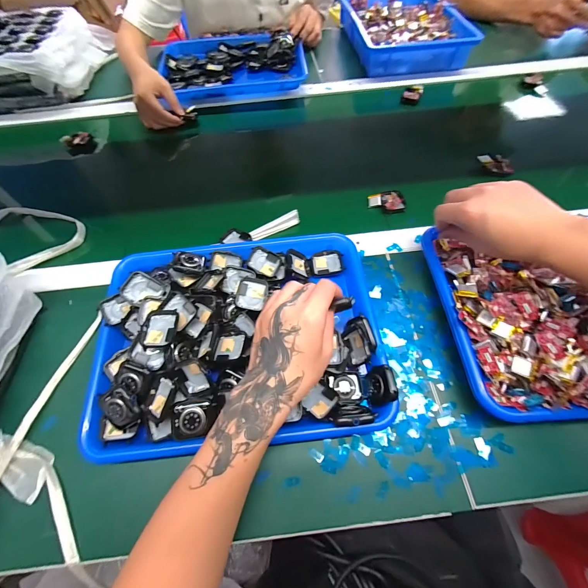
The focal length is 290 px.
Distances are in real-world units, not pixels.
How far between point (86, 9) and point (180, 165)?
0.940 m

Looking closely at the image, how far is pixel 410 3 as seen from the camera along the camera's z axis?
74.5 centimetres

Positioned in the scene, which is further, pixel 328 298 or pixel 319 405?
pixel 319 405

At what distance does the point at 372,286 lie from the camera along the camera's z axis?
1.319 feet

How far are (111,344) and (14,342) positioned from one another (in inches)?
4.88

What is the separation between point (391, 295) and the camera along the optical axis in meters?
0.396

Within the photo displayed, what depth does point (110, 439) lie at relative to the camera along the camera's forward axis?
0.297m

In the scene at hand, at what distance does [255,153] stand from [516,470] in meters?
1.039

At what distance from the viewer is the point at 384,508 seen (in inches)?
11.69

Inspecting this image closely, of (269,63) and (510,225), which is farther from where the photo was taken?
(269,63)

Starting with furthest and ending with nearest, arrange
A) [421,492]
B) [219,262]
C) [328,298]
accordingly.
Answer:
1. [219,262]
2. [421,492]
3. [328,298]

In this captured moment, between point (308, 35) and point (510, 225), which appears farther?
point (308, 35)

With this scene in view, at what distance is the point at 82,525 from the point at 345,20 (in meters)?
1.084

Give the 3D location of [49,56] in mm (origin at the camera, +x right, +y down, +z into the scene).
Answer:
(-488, -474, 529)

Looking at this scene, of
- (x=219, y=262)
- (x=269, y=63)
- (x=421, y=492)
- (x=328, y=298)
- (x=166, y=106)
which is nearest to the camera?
(x=328, y=298)

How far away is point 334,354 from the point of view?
342 mm

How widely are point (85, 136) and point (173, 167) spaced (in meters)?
0.534

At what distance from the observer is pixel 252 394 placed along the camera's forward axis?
0.836 ft

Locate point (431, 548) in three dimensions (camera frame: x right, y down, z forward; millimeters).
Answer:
(160, 298, 359)

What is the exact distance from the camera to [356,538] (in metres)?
0.331

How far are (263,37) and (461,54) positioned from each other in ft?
1.510

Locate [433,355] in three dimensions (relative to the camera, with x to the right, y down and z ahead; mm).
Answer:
(169, 74, 361)

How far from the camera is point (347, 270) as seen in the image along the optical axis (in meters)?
0.395
